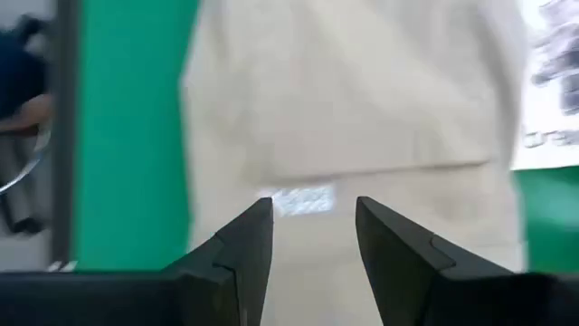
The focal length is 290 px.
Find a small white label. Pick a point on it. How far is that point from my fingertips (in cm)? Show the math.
Where the fingertips would meet: pixel (316, 212), depth ≈ 10.9 cm
Small white label: pixel (297, 199), depth ≈ 29.3 cm
Ahead = object depth - fingertip depth = 29.3 - 10.9 = 18.4 cm
Right of the fingertips ≈ -0.2 cm
Down from the fingertips ≈ 1.8 cm
Total distance = √(ahead² + right² + down²) = √(18.4² + (-0.2)² + 1.8²) = 18.5 cm
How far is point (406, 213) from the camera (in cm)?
31.9
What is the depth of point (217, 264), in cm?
5.9
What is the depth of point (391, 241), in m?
0.079
